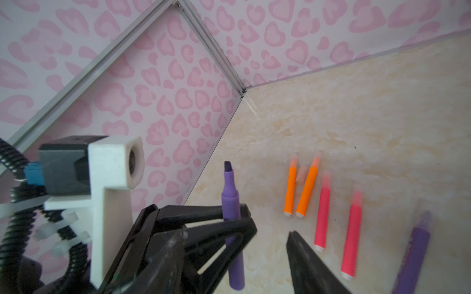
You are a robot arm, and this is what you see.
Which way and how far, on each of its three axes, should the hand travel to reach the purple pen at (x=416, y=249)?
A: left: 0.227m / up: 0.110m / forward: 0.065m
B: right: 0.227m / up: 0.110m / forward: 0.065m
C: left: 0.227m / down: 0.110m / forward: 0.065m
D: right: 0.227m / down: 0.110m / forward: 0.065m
D
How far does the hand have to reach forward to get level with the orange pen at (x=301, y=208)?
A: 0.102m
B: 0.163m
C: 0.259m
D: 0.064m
B
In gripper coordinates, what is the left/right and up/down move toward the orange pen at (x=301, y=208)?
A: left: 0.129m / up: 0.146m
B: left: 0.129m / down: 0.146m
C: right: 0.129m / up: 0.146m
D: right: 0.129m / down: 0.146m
D
